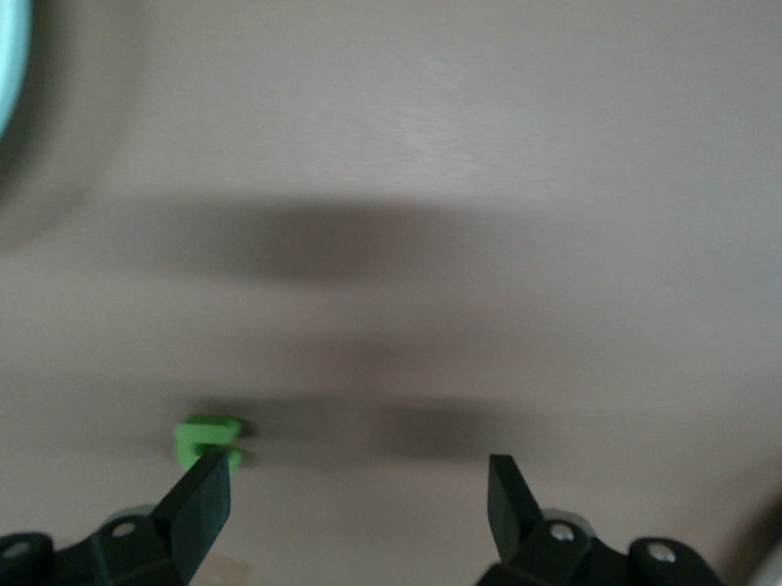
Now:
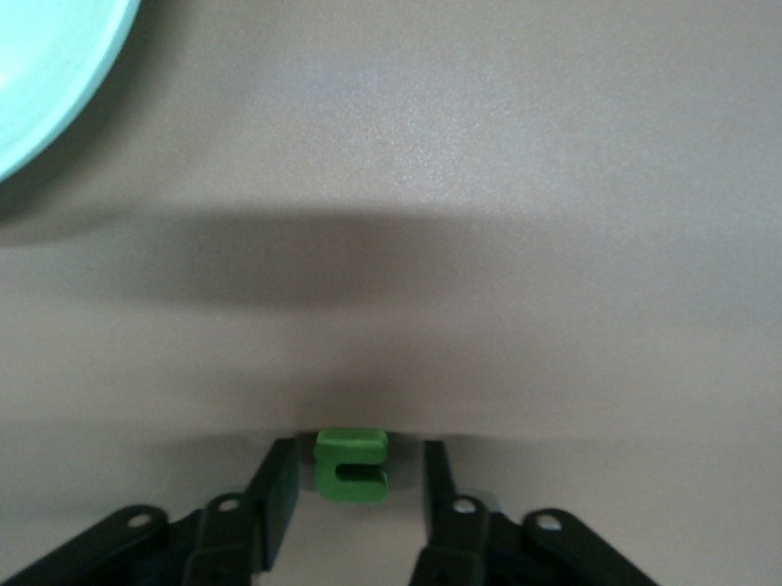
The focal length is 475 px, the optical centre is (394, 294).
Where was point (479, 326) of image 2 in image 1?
[308, 338]
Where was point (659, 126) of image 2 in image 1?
[446, 182]
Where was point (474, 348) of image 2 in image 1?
[305, 355]
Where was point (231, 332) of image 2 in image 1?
[113, 339]
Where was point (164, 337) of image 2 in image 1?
[60, 342]
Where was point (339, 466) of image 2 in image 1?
[195, 445]
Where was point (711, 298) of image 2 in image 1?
[496, 319]
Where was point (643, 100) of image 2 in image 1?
[432, 162]
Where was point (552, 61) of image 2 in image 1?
[357, 130]
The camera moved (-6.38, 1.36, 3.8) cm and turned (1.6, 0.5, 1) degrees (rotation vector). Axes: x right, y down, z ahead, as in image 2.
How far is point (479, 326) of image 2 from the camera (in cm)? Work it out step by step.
In image 1: (308, 338)
Lens distortion: small
Without the rotation = (308, 338) rotated by (-1.6, -0.5, -1) degrees = (304, 353)
Disparity in x = 304 - 479 = -175 px
Pixels from centre = 304 - 394 = -90 px
Depth = (focal length * move right - pixels from centre * move ahead) / disparity = (475 * (-6.38) - (-90) * 3.8) / (-175) = (-3030.5 - (-342)) / (-175) = -2688.5 / (-175) = 15.4 cm
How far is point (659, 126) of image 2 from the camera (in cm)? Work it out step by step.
In image 1: (446, 182)
Lens distortion: small
Without the rotation = (446, 182) rotated by (-1.6, -0.5, -1) degrees = (440, 195)
Disparity in x = 440 - 659 = -219 px
Pixels from centre = 440 - 394 = 46 px
Depth = (focal length * move right - pixels from centre * move ahead) / disparity = (475 * (-6.38) - 46 * 3.8) / (-219) = (-3030.5 - 174.8) / (-219) = -3205.3 / (-219) = 14.6 cm
